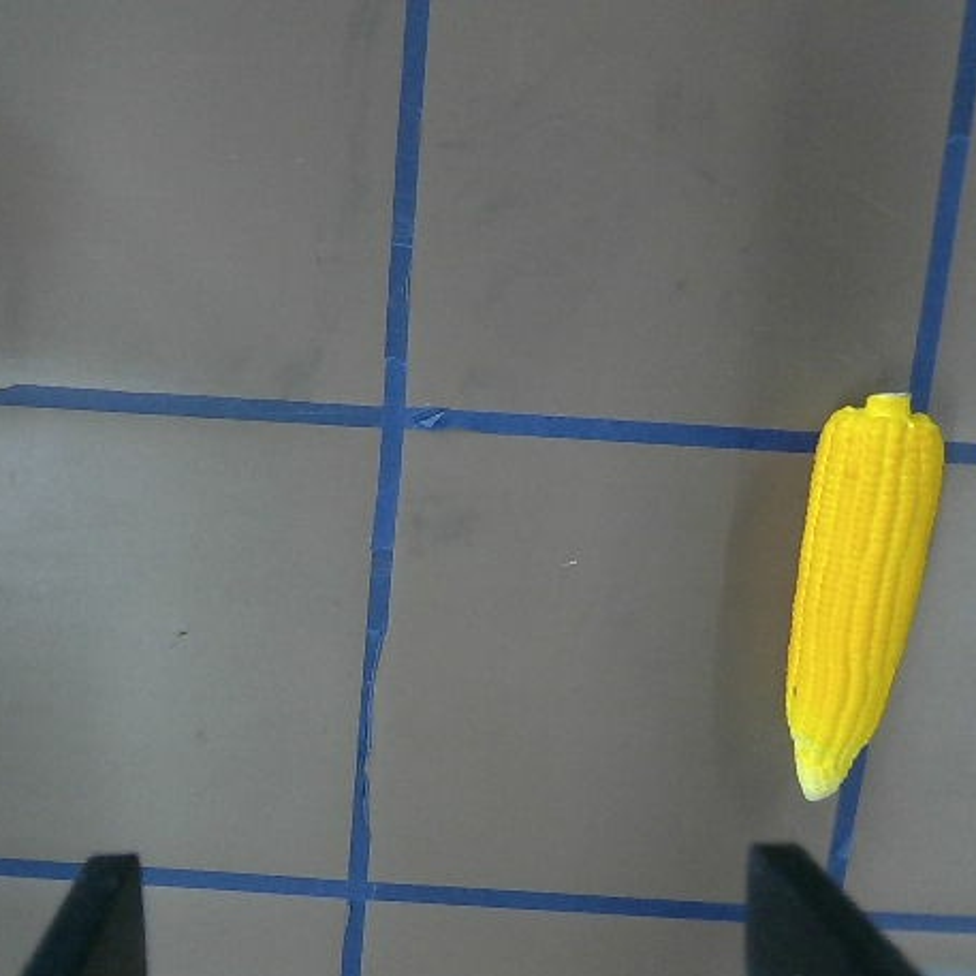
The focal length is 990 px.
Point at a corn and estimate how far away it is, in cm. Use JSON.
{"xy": [880, 453], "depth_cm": 40.9}
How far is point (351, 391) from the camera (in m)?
0.450
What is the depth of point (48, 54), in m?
0.423
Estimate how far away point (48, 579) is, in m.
0.470
